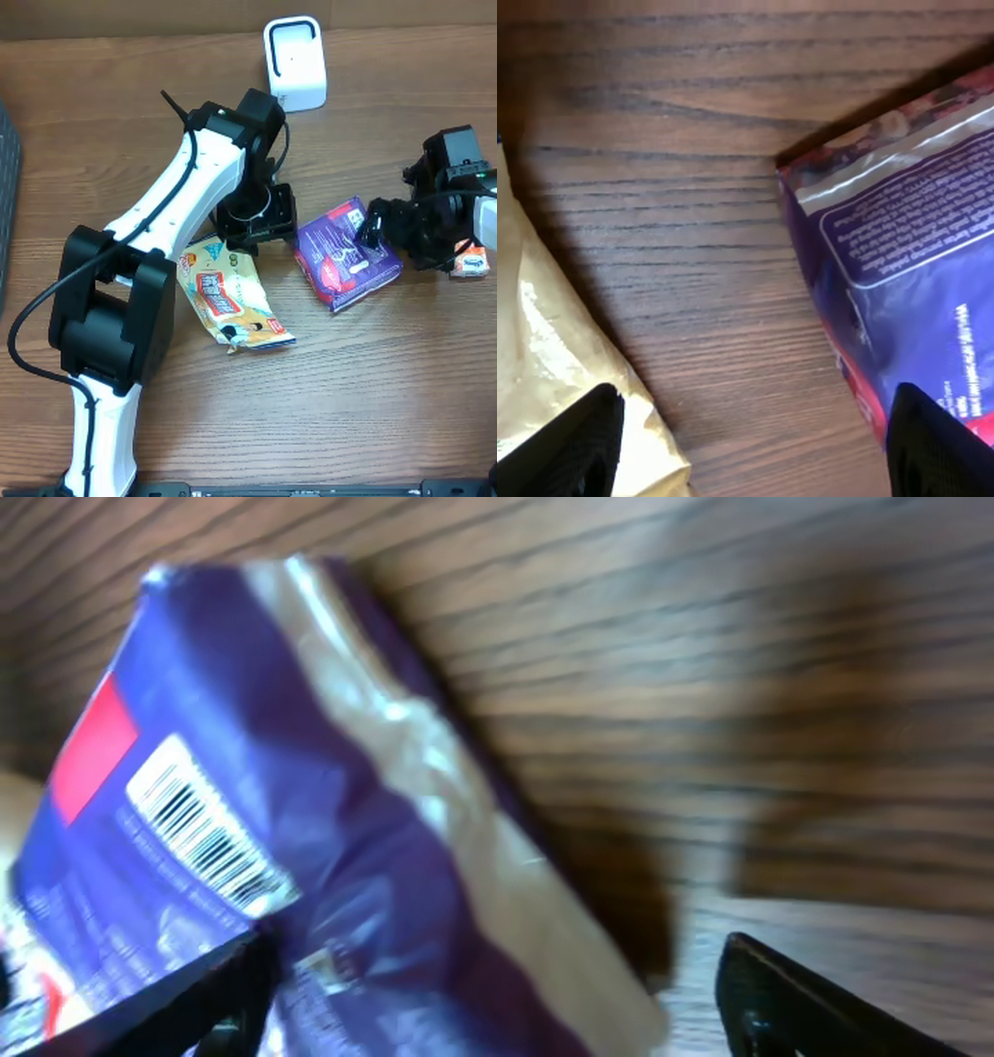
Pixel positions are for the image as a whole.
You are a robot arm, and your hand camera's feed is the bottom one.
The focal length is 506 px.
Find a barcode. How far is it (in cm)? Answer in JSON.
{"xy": [207, 842], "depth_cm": 9.0}
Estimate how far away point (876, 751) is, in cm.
8.7
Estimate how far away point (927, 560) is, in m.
0.077
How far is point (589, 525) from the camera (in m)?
0.095
